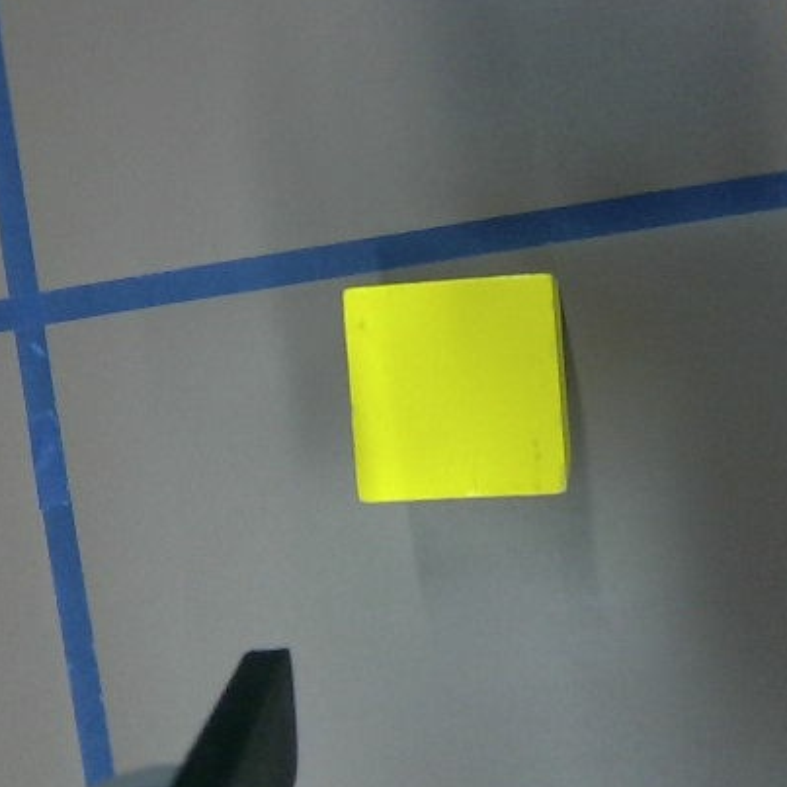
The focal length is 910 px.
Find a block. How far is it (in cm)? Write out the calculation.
Position in the image: (455, 358)
Edge pixels: (450, 279), (465, 496)
Size in the image = sqrt((465 - 450)^2 + (496 - 279)^2) = 218 px
True size ≈ 5.0 cm
Distance from the camera = focal length * true size / size in the image = 910 * 5.0 / 218 = 20.9 cm
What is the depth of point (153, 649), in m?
0.269
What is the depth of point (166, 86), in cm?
26.6
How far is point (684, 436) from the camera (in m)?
0.252
